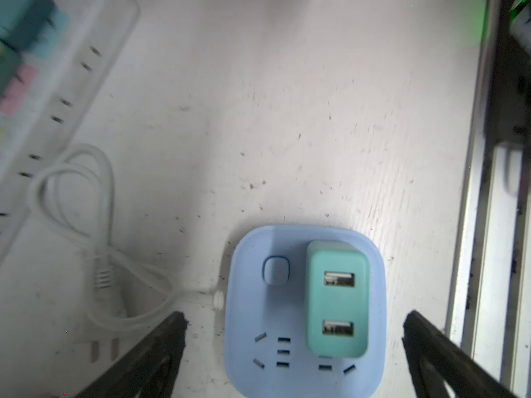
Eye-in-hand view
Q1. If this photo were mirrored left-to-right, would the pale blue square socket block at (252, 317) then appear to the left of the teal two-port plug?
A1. no

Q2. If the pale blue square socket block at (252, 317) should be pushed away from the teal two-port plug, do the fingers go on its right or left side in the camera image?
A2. right

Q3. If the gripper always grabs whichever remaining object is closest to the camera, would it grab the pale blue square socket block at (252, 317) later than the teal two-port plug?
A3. yes

